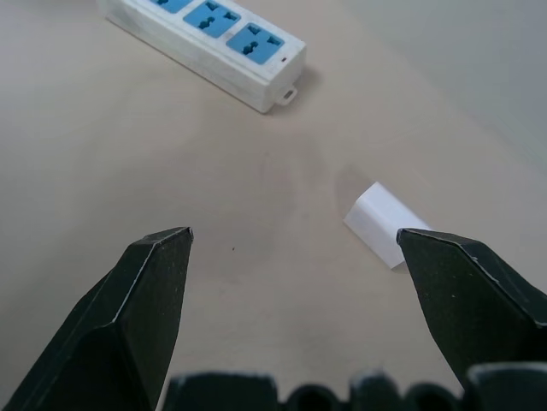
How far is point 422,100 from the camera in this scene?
0.281 meters

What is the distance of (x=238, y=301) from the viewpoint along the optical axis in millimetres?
194

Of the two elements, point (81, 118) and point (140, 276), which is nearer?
point (140, 276)

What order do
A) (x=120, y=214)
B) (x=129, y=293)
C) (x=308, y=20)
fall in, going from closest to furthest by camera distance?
(x=129, y=293), (x=120, y=214), (x=308, y=20)

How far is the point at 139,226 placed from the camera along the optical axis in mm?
206

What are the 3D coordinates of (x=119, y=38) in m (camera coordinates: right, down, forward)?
(-0.120, -0.133, 0.269)

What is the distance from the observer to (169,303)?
8.1 centimetres

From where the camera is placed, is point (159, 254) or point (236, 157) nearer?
point (159, 254)

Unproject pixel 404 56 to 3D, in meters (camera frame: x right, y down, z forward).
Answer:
(0.122, -0.132, 0.302)

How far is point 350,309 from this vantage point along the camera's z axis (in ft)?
0.656

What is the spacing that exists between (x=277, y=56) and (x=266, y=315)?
6.82 inches

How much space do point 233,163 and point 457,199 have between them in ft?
0.531

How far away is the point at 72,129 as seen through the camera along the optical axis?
22.8cm

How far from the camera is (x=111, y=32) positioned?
270 mm

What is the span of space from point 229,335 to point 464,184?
197 millimetres

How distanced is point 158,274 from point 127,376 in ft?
0.068

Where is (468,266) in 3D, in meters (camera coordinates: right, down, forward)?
(0.042, 0.013, 0.071)

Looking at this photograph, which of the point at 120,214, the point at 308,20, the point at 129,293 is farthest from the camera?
the point at 308,20

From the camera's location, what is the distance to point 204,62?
250 millimetres

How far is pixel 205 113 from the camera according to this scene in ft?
0.816

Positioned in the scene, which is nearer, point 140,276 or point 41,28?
point 140,276

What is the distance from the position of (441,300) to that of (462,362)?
14 mm

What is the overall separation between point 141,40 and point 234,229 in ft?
0.581
